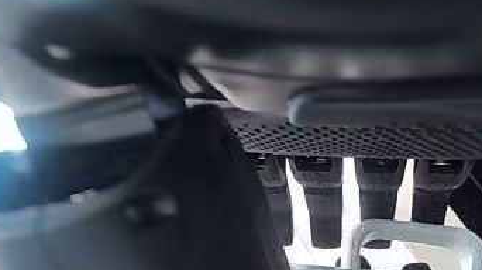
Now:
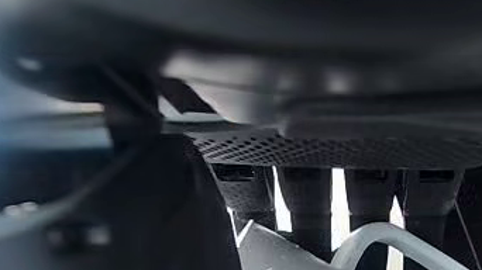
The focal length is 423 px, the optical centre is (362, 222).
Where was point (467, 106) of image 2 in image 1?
on the gripper
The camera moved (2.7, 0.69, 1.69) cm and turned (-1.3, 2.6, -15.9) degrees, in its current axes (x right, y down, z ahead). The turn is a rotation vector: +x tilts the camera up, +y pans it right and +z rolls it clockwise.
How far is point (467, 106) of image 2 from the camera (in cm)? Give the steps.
Match in image 1: it moves with the camera, so can't triangulate
Estimated depth ≈ 6.1 cm
